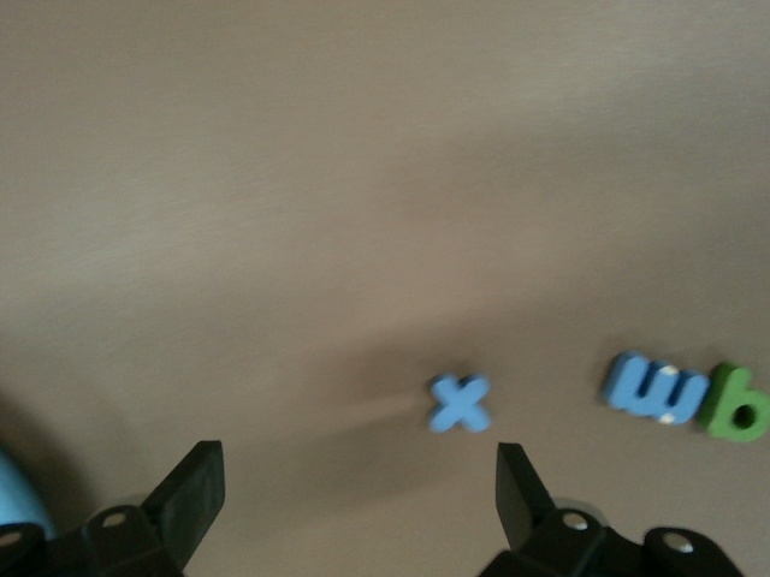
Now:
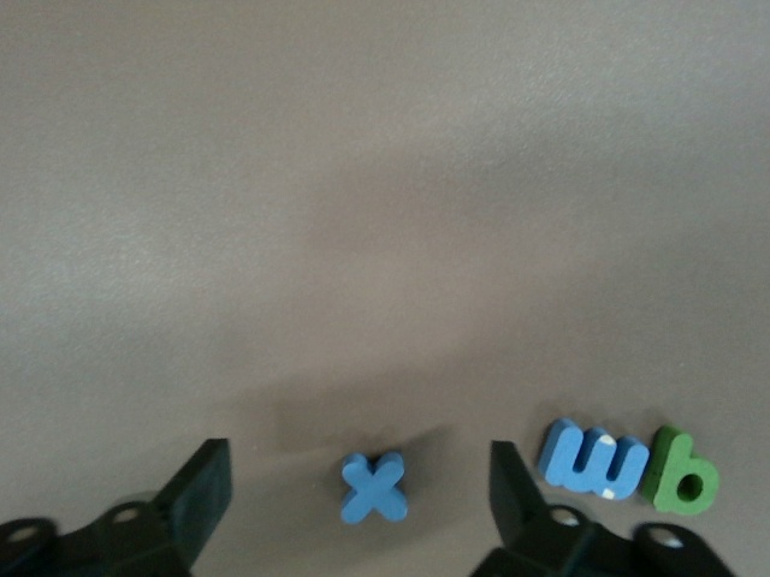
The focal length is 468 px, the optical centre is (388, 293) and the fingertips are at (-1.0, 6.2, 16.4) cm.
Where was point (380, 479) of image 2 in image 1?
[467, 394]
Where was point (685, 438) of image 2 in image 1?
[742, 372]
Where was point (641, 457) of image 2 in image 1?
[700, 387]
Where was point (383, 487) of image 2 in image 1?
[470, 401]
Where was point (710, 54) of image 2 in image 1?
out of view
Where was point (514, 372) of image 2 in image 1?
[586, 308]
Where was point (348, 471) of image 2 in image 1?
[437, 388]
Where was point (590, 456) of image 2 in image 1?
[651, 384]
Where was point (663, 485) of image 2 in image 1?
[718, 413]
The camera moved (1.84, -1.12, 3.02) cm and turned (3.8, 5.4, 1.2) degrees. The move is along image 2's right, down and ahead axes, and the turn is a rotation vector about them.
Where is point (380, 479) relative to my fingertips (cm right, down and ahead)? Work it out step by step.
Same point in image 1: (467, 394)
Lens distortion: small
Without the rotation = (467, 394) rotated by (-3.8, -5.4, -1.2) degrees = (426, 424)
Parallax in y = 424 − 479 = -55 px
Pixels from centre = 424 − 293 = 131 px
Depth = (focal length × move down − pixels from centre × move ahead) ÷ parallax = (468 × (-1.12) − 131 × 3.02) ÷ (-55) = (-524.16 − 395.62) ÷ (-55) = -919.78 ÷ (-55) = 16.7 cm
Right of the camera = (x − centre x) × depth ÷ focal length = (380 − 388) × 16.7 ÷ 468 = -0.3 cm
Down from the camera = (y − centre y) × depth ÷ focal length = (479 − 293) × 16.7 ÷ 468 = 6.6 cm
From the fingertips = (right, down, depth) − fingertips = (-0.3, 6.6, 16.7) − (-1.0, 6.2, 16.4) = (0.7, 0.4, 0.3) cm
Between the fingers? yes
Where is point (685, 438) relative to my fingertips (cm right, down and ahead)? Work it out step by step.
Same point in image 1: (742, 372)
Lens distortion: small
Without the rotation = (742, 372) rotated by (-3.8, -5.4, -1.2) degrees = (683, 392)
Parallax in y = 392 − 438 = -46 px
Pixels from centre = 392 − 293 = 99 px
Depth = (focal length × move down − pixels from centre × move ahead) ÷ parallax = (468 × (-1.12) − 99 × 3.02) ÷ (-46) = (-524.16 − 298.98) ÷ (-46) = -823.14 ÷ (-46) = 17.9 cm
Right of the camera ≈ 11.5 cm
Down from the camera ≈ 5.6 cm
From the fingertips = (right, down, depth) − fingertips = (11.5, 5.6, 17.9) − (-1.0, 6.2, 16.4) = (12.5, -0.6, 1.5) cm
Between the fingers? no
